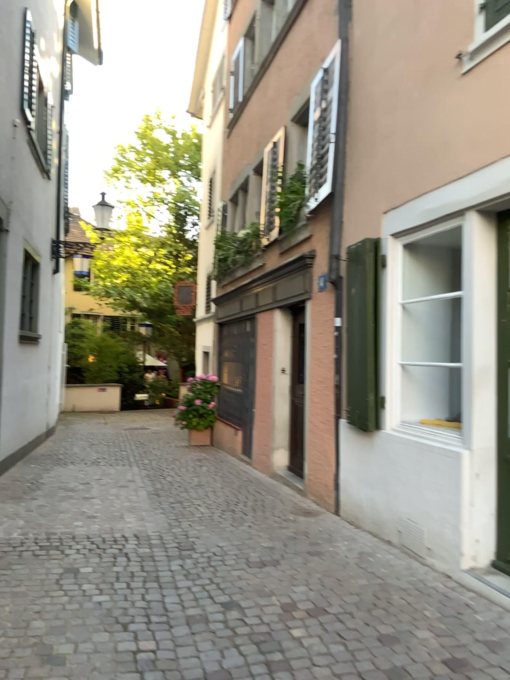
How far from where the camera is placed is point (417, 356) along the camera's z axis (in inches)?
175

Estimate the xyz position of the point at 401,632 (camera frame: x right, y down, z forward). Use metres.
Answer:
(0.73, 1.48, 2.78)

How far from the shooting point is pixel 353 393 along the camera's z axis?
4715 millimetres

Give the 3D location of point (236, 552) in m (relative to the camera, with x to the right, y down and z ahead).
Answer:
(-0.12, 1.54, 3.95)

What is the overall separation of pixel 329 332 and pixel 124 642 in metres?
3.04

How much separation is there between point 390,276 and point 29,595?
10.7ft

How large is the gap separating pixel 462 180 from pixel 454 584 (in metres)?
2.46

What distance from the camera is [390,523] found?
4.14 meters

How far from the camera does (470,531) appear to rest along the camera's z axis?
3.48 metres

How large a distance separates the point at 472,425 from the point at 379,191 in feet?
6.51

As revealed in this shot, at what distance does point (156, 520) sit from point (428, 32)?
4.29 metres

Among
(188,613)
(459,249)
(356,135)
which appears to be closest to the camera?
(188,613)

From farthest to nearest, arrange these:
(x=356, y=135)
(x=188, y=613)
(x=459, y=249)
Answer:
(x=356, y=135) > (x=459, y=249) > (x=188, y=613)

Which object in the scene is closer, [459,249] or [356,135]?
[459,249]

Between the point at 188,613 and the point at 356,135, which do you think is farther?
the point at 356,135

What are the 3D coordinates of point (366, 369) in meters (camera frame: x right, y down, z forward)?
(0.91, 0.30, 4.58)

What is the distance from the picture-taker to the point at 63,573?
3.49 meters

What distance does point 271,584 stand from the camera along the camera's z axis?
3.38m

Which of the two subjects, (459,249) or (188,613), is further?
(459,249)

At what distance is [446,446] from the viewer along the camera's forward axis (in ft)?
12.0

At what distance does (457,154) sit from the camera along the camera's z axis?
3613 mm

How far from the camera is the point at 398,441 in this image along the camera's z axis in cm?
413

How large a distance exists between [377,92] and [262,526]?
364 centimetres
